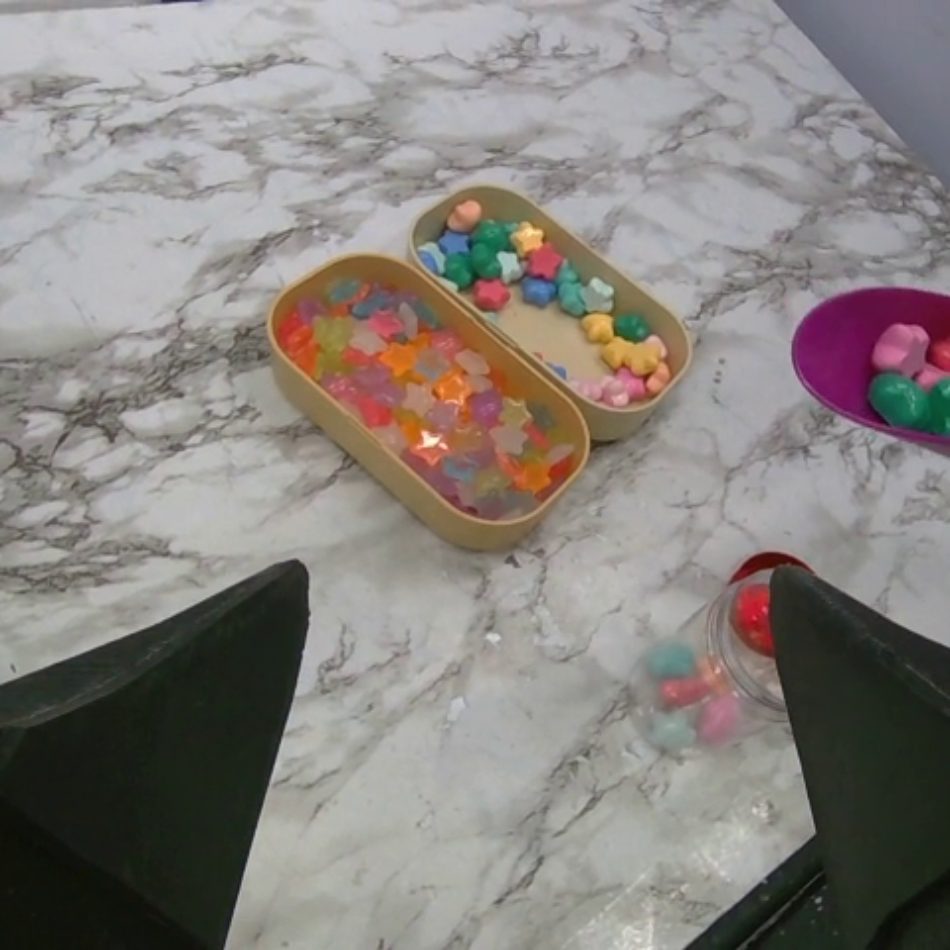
The gripper's remaining advance to be level with the tan tray located at (x=450, y=523) is 16.4 cm.
In the gripper's forward direction, the gap from the tips to the jar measures 8.3 cm.
Relative to the end effector, the tan tray located at (x=450, y=523) falls on the left.
